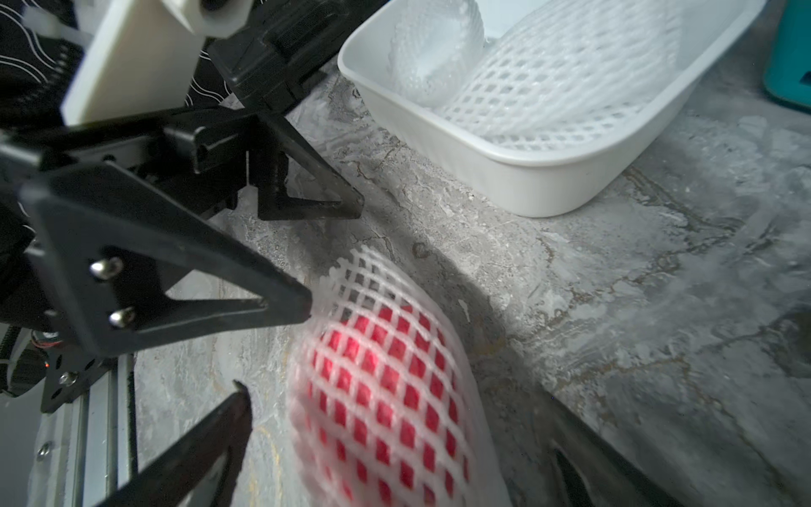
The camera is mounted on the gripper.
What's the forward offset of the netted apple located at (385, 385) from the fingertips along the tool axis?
8 mm forward.
